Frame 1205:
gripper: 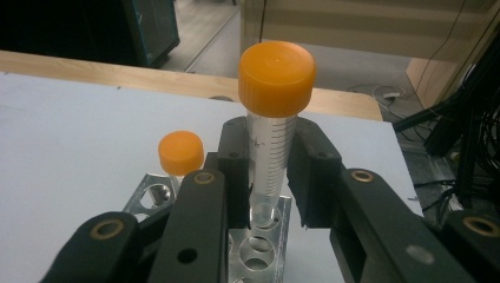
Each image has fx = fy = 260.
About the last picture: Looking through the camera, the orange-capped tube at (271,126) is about 6.8cm away.
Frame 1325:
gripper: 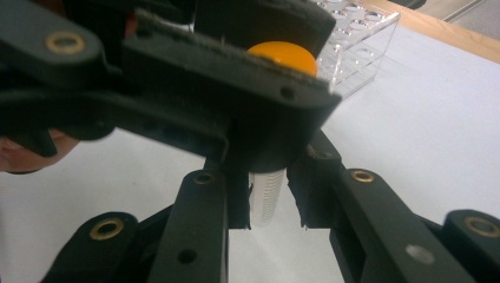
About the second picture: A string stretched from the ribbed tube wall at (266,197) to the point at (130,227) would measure 6.9cm.
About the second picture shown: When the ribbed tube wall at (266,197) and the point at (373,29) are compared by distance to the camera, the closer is the ribbed tube wall at (266,197).
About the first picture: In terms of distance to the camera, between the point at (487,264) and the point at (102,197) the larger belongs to the point at (102,197).
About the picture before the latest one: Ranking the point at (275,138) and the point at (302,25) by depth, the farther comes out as the point at (302,25).
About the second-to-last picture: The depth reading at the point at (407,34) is 124.5cm.
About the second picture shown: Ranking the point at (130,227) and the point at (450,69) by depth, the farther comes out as the point at (450,69).
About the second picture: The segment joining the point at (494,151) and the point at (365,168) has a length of 11.7cm.
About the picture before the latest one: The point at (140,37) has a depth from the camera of 150.7cm.
